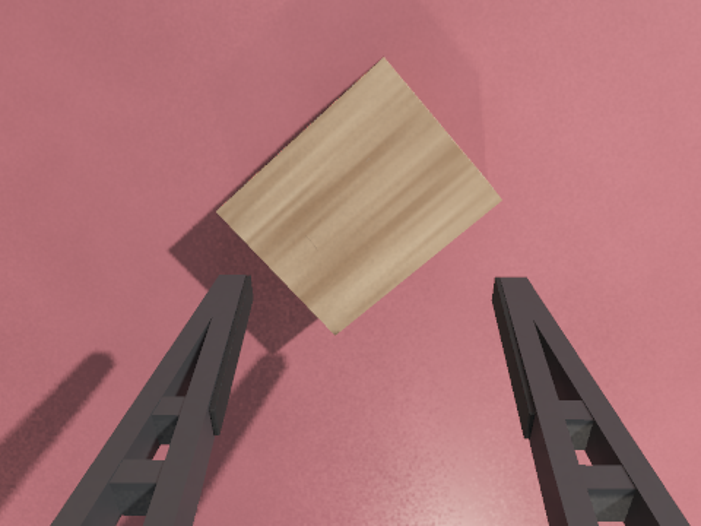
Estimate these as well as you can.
Could you check if the spot at pixel (489, 54) is closer to the camera than 30 cm?
Answer:
Yep
From the camera, how far is the block @ (359, 199)? I need it in centimeters. No need to be exact.
Answer:
12 cm
Now find how far the block @ (359, 199) is from the spot at pixel (113, 256). I need it in centimeters. No need to be exact.
Answer:
6 cm
